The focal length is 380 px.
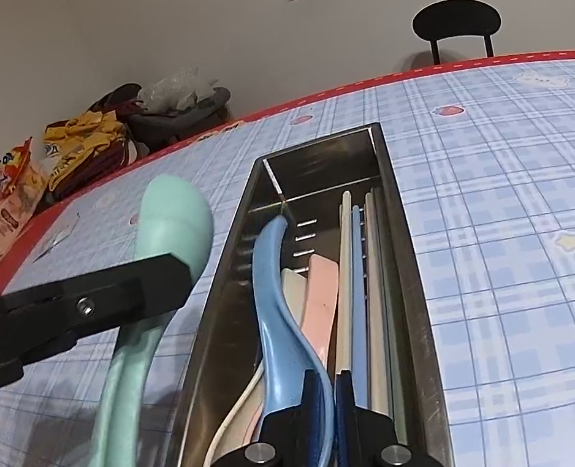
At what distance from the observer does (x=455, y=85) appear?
381 mm

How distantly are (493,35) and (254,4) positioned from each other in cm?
77.1

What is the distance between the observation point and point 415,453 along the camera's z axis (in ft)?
0.228

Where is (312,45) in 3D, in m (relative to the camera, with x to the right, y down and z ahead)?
(0.069, -0.619, 1.123)

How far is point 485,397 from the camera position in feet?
0.403

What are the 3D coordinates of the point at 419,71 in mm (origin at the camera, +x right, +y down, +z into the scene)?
(173, -227, 460)

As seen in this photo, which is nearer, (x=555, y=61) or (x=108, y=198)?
(x=555, y=61)

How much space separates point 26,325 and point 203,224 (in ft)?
0.274

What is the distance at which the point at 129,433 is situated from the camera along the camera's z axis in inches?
4.01

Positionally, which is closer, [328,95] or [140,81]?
[328,95]

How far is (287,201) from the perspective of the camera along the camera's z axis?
295mm

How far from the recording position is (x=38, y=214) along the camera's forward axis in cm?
81.3

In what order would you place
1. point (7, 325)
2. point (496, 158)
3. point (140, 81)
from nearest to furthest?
point (7, 325)
point (496, 158)
point (140, 81)

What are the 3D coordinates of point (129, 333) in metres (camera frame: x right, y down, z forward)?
(-0.055, 0.032, 0.118)

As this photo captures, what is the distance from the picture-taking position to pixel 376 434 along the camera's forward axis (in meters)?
0.081

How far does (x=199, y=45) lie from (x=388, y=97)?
39.06 inches

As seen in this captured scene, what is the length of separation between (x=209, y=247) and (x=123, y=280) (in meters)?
0.044

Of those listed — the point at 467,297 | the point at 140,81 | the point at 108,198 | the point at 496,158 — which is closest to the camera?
the point at 467,297

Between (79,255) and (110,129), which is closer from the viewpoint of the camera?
(79,255)

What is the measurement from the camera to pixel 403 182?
0.262m

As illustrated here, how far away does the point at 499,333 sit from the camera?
142 mm

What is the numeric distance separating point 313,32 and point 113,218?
94.5cm

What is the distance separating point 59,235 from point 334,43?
3.238 ft
